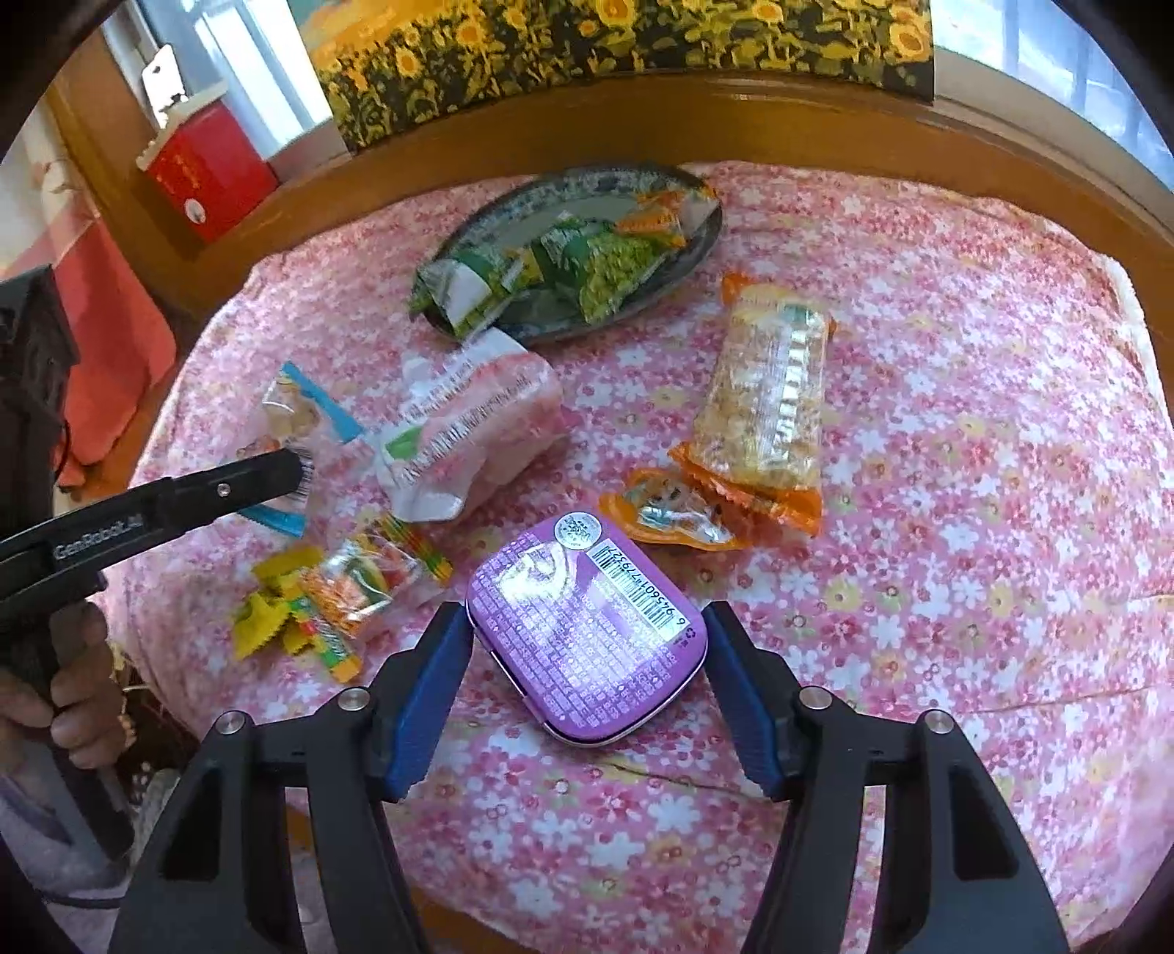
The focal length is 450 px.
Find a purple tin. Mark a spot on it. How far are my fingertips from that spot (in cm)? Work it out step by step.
Where the fingertips would meet: pixel (591, 616), depth ~ 12.9 cm
Purple tin: pixel (588, 630), depth ~ 10.4 cm
Forward = object depth - fingertip depth = 10.4 - 12.9 = -2.5 cm
Right of the fingertips ~ -0.1 cm
Down from the fingertips ~ -0.3 cm
Total distance = sqrt(forward**2 + right**2 + down**2) = sqrt((-2.5)**2 + (-0.1)**2 + (-0.3)**2) = 2.5 cm
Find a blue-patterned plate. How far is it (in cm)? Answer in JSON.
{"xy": [540, 316], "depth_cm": 21.5}
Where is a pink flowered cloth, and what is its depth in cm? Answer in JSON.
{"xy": [947, 531], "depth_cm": 11.5}
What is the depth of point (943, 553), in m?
0.113
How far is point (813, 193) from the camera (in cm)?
19.9
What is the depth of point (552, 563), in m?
0.115
